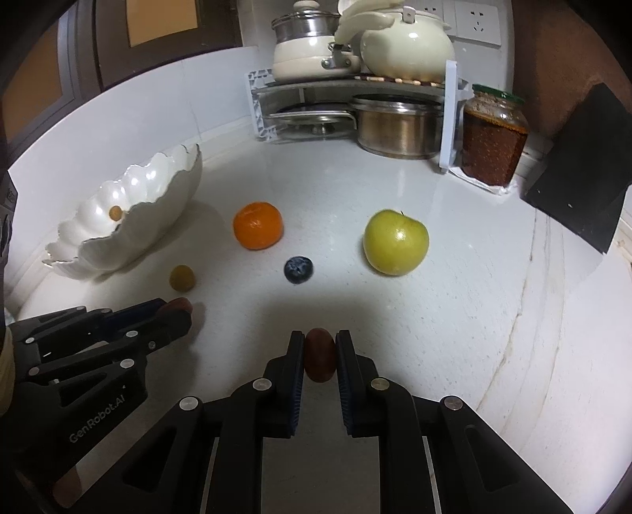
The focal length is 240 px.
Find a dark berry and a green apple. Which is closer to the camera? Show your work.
Dark berry: at (299, 268), depth: about 17.6 cm
Green apple: at (395, 241), depth: about 15.1 cm
Comparison: 15.1 < 17.6
Closer: green apple
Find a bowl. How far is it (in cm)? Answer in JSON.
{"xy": [165, 175], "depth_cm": 32.7}
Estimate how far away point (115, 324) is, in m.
0.107
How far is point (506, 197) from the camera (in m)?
0.257
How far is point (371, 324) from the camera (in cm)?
15.3
